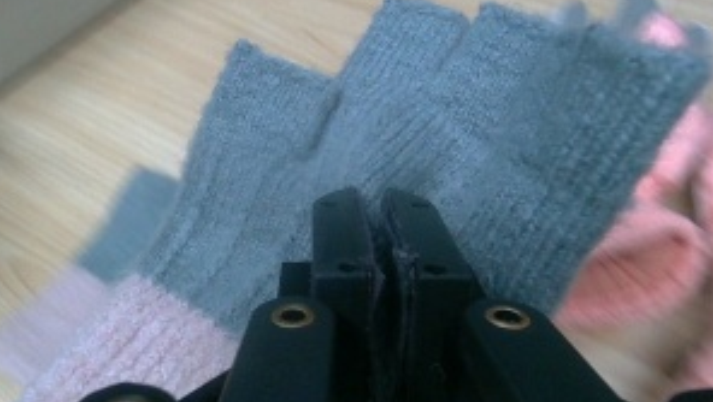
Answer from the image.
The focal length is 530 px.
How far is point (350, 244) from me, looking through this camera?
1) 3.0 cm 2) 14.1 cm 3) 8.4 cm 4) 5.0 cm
3)
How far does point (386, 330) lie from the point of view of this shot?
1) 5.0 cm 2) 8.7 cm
2)
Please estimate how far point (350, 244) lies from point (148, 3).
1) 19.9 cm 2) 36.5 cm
2)
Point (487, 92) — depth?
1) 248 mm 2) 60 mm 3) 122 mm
3)
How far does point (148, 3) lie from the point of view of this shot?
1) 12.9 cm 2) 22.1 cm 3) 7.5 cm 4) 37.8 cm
4)
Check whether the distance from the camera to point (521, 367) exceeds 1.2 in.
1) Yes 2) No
1)
